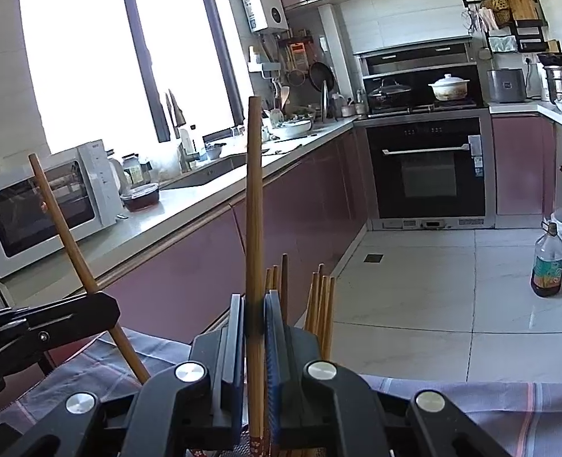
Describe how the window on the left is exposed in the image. Overexposed, blown out to white
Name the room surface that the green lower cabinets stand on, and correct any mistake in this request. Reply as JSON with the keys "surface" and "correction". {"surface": "tiled floor", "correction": "The lower cabinets are purple, not green."}
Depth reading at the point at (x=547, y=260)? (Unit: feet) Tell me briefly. It's 4.2 ft away.
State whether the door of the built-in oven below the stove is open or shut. Shut
